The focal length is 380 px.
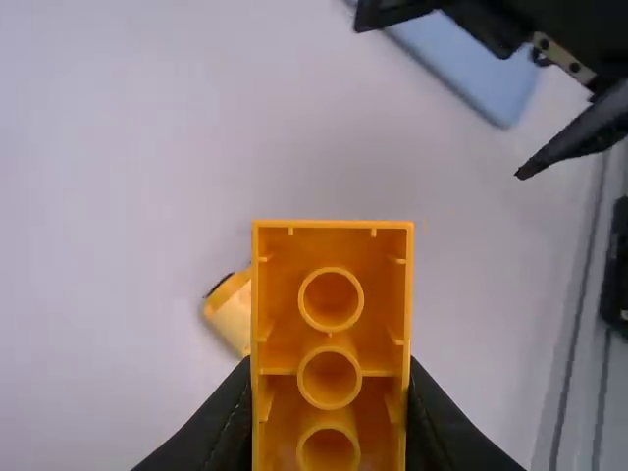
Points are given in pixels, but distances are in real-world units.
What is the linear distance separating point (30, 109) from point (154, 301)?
0.600 ft

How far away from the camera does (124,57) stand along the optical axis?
1.142 ft

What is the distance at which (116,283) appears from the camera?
26.6 cm

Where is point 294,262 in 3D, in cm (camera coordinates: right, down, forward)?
(-0.6, 0.5, 7.8)

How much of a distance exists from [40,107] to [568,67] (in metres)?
0.364

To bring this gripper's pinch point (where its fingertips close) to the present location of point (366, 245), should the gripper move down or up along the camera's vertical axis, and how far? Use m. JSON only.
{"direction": "up", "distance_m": 0.033}

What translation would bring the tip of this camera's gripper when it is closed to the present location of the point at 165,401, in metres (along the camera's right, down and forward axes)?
(-0.103, 0.072, 0.153)

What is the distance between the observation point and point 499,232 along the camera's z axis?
44.0 cm

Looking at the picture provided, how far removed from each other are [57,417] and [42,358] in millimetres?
37

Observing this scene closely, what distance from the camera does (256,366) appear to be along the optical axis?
75 millimetres

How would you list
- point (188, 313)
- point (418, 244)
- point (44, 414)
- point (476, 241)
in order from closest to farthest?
point (44, 414) < point (188, 313) < point (418, 244) < point (476, 241)

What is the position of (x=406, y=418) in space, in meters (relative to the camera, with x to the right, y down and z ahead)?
(0.017, 0.036, 0.076)

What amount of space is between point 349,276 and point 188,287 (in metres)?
0.239

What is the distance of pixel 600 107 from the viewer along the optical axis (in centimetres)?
14.3

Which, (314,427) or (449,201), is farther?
(449,201)

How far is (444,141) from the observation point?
0.470m

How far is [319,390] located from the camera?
0.074m

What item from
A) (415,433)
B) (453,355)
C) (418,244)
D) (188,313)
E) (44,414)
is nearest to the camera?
(415,433)

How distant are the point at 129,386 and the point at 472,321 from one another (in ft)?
0.979

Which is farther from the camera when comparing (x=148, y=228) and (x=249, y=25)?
(x=249, y=25)

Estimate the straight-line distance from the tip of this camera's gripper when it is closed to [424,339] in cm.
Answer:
26.9

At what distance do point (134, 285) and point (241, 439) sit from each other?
0.231 metres

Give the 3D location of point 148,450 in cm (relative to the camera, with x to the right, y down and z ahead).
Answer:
(-10.7, 13.0, 23.4)

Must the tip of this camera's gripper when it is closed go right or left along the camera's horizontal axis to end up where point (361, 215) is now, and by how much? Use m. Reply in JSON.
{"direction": "right", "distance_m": 0.038}

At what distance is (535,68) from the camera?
0.631 meters

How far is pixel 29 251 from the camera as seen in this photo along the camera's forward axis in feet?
0.836

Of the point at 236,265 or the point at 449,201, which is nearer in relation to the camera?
the point at 236,265
